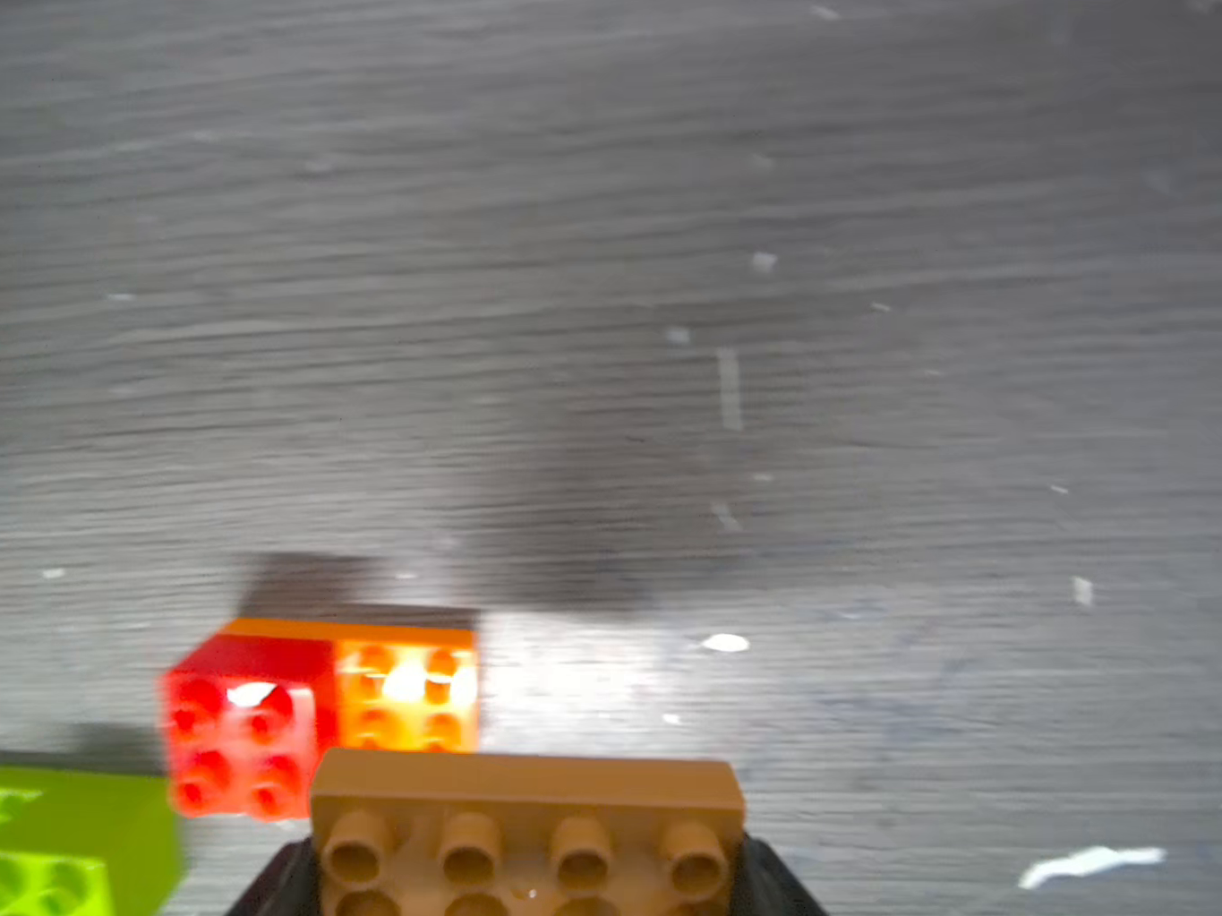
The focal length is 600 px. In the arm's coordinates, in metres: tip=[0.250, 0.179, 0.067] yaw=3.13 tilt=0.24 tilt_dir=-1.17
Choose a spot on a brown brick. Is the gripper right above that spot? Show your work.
Brown brick: at (527, 797)
Where the gripper would land: (546, 870)
Error right in the image ≈ -0.002 m
Error up in the image ≈ 0.017 m
Image right, in the arm's axes = (cos(yaw), sin(yaw)) = (cos(3.13), sin(3.13)) = (-1.000, 0.012)
Image up, in the arm's axes = (-sin(yaw), cos(yaw)) = (-0.012, -1.000)
Move = error right × image right + error up × image up = -0.002 × (-1.000, 0.012) + 0.017 × (-0.012, -1.000) = (0.002, -0.017) m
New position = tip + move = (0.250, 0.179) + (0.002, -0.017) = (0.252, 0.162) m
Length of the move = √(0.002² + (-0.017)²) = 0.017 m
Lined up (within 0.02 m)? 0.017 < 0.02, so yes
